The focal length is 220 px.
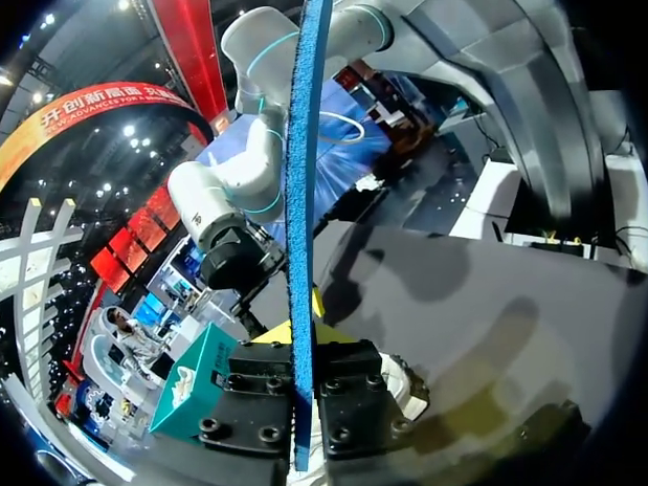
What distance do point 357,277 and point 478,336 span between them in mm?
346

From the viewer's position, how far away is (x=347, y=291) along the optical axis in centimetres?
52.3

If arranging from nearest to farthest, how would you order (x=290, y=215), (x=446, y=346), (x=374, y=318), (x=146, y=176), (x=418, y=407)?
(x=290, y=215)
(x=418, y=407)
(x=446, y=346)
(x=374, y=318)
(x=146, y=176)

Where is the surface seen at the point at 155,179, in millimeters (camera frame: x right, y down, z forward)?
(-5091, -1916, 5101)

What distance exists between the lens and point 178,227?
570.4 centimetres

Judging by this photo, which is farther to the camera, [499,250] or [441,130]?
[441,130]

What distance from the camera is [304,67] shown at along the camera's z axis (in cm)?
5.4

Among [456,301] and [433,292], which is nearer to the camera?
[456,301]

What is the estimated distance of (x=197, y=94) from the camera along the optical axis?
157.94 inches

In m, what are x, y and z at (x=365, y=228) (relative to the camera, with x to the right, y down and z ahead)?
(0.134, -0.045, 0.705)

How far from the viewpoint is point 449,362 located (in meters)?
0.220

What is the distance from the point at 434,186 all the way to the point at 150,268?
7.323m

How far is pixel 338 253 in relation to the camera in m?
0.718

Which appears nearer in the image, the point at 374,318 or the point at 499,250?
the point at 499,250

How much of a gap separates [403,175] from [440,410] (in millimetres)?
3029

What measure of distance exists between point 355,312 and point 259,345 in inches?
15.10

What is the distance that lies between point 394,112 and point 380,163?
145.6 centimetres

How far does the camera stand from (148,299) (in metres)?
4.874

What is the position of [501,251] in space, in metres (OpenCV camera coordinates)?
(0.281, 0.015, 0.265)

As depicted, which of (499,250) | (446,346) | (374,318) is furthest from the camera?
(374,318)

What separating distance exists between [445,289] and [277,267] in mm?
264

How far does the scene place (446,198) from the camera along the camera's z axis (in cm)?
174.1

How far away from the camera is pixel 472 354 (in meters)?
0.204
